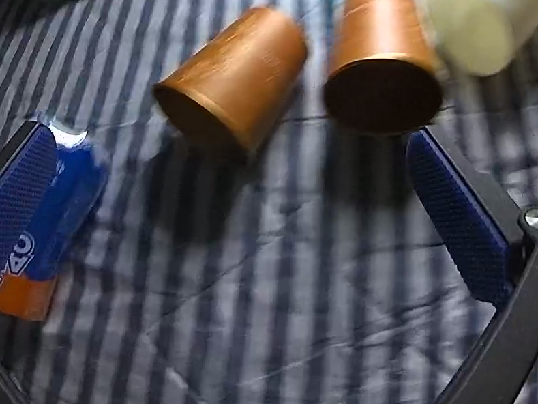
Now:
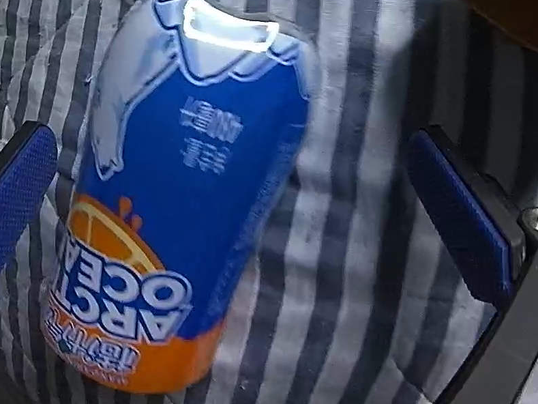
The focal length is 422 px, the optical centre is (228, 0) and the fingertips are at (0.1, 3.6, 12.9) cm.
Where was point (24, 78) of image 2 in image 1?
out of view
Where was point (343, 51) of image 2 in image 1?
[123, 160]
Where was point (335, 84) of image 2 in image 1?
[118, 176]
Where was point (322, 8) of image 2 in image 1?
[117, 140]
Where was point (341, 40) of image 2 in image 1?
[123, 155]
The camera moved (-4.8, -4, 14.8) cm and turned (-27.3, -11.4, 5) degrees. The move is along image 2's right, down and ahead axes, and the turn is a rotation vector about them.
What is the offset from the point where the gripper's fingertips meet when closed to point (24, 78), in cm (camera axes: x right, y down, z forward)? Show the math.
In image 1: out of view, so can't triangulate
Estimated depth ≈ 20.3 cm
Right of the camera ≈ -10.9 cm
Down from the camera ≈ 4.2 cm
From the fingertips = (right, down, depth) − fingertips = (-10.9, 4.2, 20.3) − (0.1, 3.6, 12.9) = (-11.0, 0.6, 7.4) cm
Between the fingers? no
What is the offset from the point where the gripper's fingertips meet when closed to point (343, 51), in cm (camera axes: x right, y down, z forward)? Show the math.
In image 1: (123, 160)
Lens distortion: too large to triangulate
Estimated depth ≈ 13.7 cm
Right of the camera ≈ 3.9 cm
Down from the camera ≈ 1.7 cm
From the fingertips = (right, down, depth) − fingertips = (3.9, 1.7, 13.7) − (0.1, 3.6, 12.9) = (3.8, -1.9, 0.8) cm
Between the fingers? maybe
